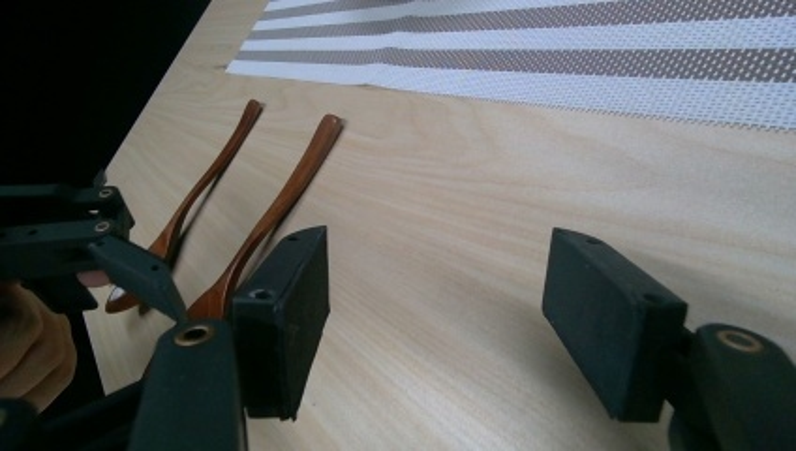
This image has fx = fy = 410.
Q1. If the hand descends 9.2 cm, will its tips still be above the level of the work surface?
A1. no

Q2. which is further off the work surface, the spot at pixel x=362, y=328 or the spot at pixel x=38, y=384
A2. It's the spot at pixel x=38, y=384.

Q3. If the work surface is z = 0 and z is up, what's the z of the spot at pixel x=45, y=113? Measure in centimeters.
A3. Its height is 7.6 cm.

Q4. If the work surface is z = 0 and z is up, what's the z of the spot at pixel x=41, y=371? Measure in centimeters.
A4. It's 6.3 cm up.

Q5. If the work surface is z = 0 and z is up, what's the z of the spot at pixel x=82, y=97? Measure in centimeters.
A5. It's 5.5 cm up.

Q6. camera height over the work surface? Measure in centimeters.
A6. It's 13.0 cm up.

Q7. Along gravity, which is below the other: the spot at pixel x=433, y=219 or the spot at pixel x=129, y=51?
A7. The spot at pixel x=433, y=219 is lower.

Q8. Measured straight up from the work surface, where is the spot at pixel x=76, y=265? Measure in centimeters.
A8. It's 8.2 cm up.

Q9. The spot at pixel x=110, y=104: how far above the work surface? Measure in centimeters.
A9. It's 2.7 cm up.

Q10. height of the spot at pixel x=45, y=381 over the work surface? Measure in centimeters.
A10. Its height is 5.9 cm.

